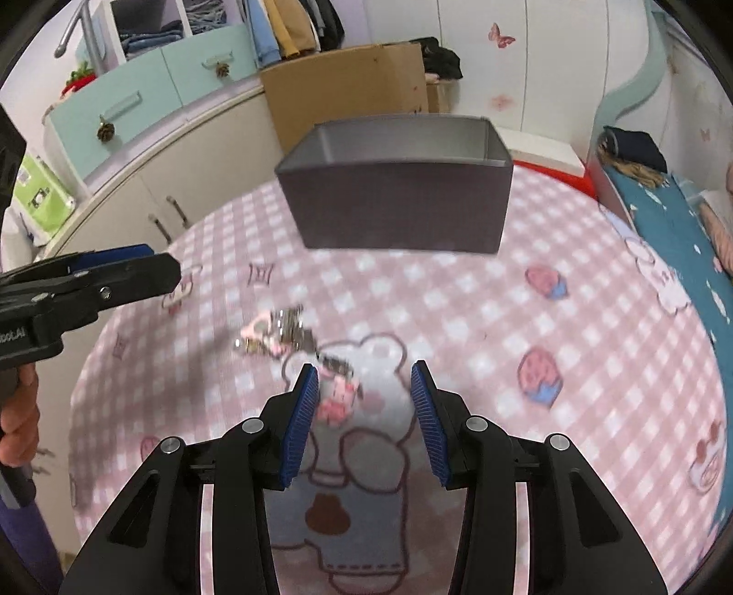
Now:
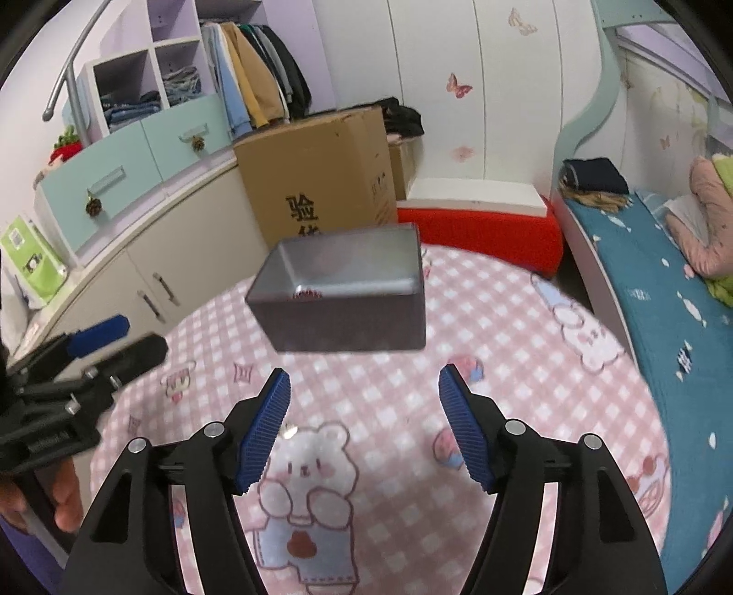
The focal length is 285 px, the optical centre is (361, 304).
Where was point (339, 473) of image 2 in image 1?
[390, 406]
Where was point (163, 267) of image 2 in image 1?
[177, 190]
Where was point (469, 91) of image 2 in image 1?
[512, 43]
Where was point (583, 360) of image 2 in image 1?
[659, 299]
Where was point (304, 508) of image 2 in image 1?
[335, 459]
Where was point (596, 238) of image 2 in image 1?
[633, 207]
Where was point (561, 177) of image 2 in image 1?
[600, 142]
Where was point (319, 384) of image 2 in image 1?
[363, 286]
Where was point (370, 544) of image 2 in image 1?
[431, 516]
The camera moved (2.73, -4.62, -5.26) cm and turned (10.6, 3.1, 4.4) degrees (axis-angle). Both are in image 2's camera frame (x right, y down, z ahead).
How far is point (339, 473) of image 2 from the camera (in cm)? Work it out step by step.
In image 1: (390, 406)
Lens distortion: too large to triangulate
Depth ≈ 17.3 cm
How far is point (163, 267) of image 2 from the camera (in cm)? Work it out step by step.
In image 1: (177, 190)
Lens distortion: too large to triangulate
Depth ≈ 66.7 cm
